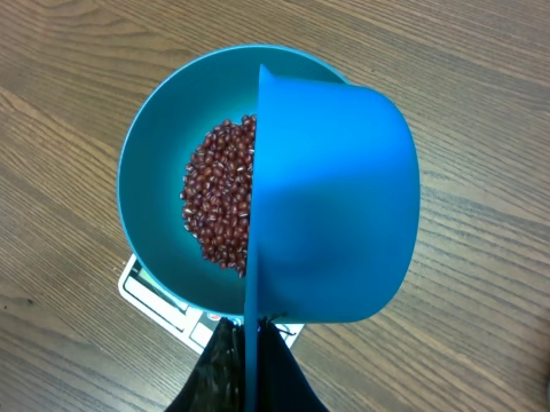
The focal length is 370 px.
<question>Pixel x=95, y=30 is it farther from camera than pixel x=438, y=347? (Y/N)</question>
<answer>Y</answer>
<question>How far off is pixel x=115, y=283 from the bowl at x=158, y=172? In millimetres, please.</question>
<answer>130</answer>
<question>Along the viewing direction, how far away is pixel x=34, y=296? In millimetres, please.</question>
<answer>342</answer>
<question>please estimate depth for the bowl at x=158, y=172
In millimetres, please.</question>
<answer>270</answer>
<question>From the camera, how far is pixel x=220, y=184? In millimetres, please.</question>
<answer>270</answer>
